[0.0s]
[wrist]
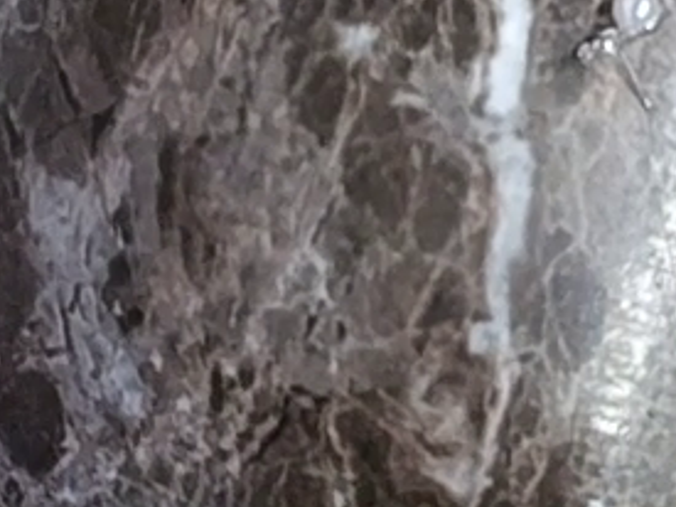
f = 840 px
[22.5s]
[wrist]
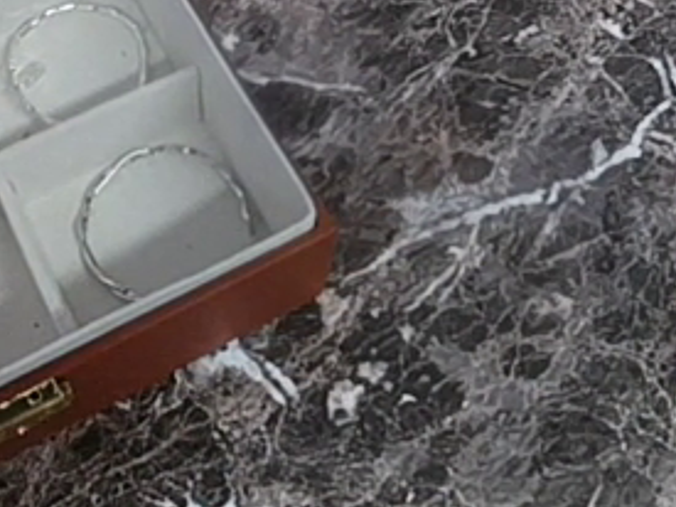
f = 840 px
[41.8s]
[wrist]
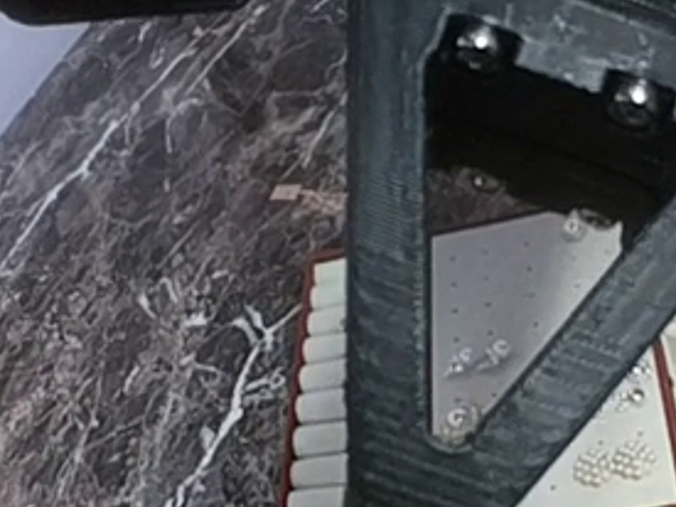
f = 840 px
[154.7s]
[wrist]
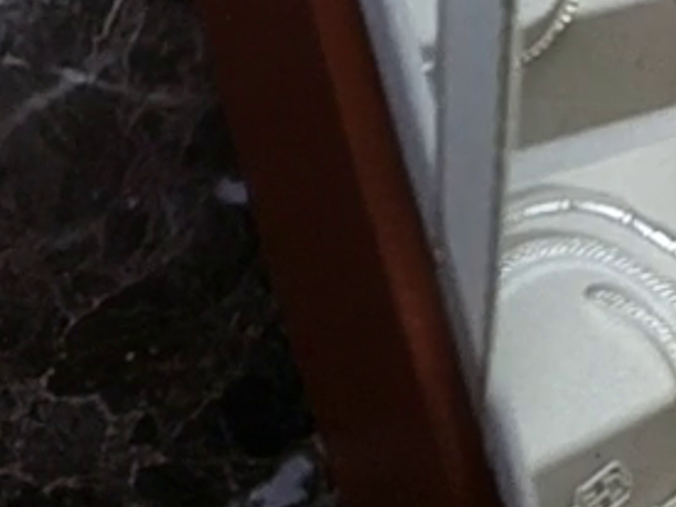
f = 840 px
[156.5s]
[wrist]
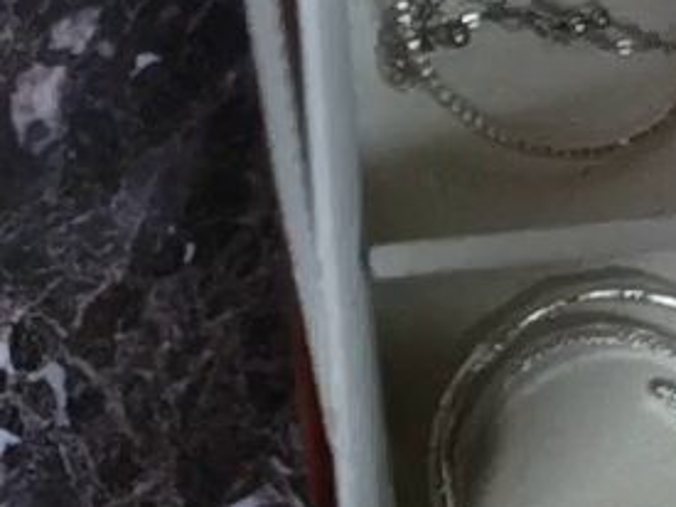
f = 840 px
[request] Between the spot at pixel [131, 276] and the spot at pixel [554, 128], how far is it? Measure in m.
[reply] 0.078
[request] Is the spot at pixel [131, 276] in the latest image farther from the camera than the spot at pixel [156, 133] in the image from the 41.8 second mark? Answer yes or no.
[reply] no
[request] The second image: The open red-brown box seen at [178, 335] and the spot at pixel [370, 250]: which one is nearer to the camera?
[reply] open red-brown box seen at [178, 335]
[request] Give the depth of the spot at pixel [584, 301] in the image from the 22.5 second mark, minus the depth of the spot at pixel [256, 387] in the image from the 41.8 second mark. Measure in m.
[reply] -0.075
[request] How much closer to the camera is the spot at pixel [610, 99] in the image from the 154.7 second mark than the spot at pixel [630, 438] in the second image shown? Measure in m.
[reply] 0.159
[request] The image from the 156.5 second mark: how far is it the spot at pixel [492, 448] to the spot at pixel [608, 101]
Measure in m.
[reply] 0.062
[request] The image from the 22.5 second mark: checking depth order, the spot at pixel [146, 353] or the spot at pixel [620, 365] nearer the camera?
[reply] spot at pixel [146, 353]
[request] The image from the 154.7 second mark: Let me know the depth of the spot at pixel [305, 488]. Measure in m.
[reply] 0.131
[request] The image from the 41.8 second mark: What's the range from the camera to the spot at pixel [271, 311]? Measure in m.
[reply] 0.428
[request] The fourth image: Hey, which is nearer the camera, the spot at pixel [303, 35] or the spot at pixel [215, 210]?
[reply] spot at pixel [303, 35]
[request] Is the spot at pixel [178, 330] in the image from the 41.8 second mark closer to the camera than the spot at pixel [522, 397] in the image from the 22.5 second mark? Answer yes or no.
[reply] no
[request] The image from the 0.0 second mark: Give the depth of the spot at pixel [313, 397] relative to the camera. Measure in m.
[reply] 0.121
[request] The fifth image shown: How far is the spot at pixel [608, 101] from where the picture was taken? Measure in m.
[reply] 0.136
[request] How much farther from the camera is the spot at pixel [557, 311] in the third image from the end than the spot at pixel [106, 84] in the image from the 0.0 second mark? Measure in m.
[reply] 0.209
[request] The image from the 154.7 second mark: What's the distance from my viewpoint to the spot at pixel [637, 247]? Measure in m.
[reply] 0.143
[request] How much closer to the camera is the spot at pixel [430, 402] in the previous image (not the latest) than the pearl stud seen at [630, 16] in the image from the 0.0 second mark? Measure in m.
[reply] 0.032
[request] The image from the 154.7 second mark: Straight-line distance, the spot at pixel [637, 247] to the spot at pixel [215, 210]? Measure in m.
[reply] 0.074
